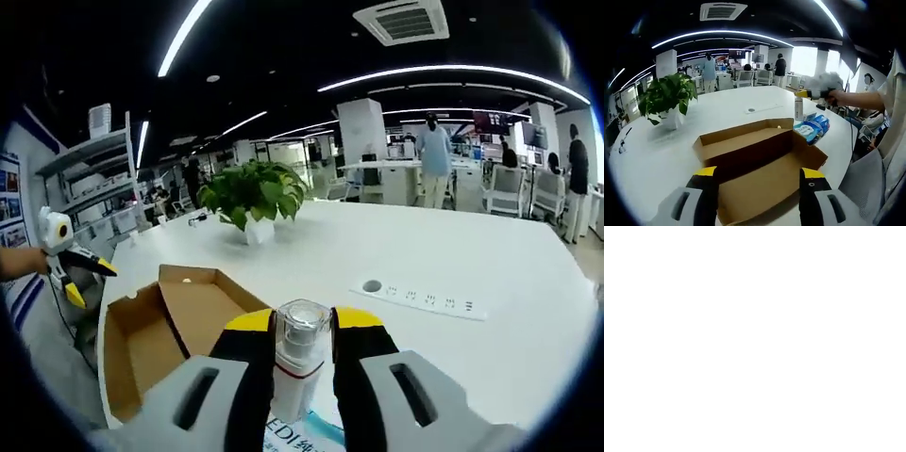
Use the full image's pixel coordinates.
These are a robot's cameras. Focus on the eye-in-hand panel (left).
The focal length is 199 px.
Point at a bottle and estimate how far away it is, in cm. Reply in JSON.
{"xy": [300, 363], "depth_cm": 9.2}
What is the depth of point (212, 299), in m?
0.353
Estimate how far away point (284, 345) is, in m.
0.095
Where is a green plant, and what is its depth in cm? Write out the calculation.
Position in the image: (249, 194)
Opposite edges: (245, 162), (260, 220)
Apparent size = √((260 − 245)² + (220 − 162)²) = 60 px
Real size ≈ 18.4 cm
Distance from the camera = focal length × real size / apparent size = 199 × 18.4 / 60 = 61.0 cm
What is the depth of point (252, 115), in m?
4.878
